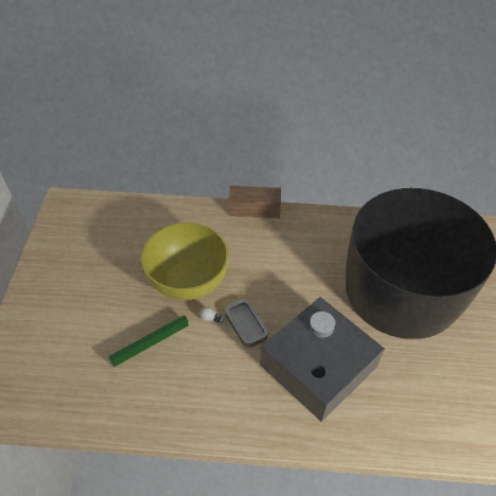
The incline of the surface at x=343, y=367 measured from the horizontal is 0 degrees.
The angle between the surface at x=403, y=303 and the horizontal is 89 degrees.
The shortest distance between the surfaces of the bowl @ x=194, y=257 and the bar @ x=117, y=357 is 2.4 cm.
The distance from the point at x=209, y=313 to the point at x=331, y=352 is 21.2 cm.
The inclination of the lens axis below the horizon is 50 degrees.
